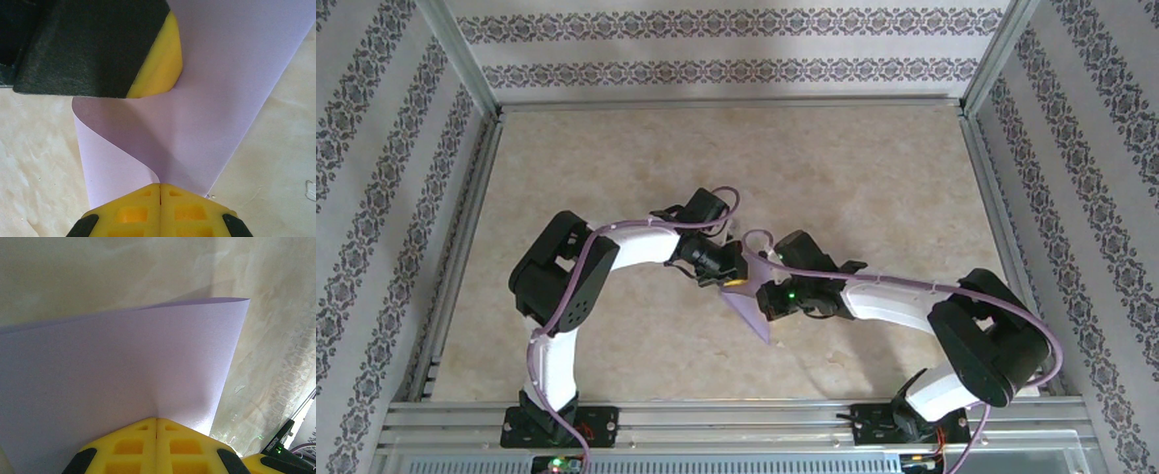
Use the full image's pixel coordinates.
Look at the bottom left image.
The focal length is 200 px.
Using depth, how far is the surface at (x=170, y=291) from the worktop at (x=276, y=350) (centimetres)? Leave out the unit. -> 14.7
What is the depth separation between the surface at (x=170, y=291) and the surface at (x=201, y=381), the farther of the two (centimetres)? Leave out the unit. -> 3.7
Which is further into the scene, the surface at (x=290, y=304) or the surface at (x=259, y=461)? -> surface at (x=290, y=304)
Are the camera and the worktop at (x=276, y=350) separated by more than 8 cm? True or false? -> true
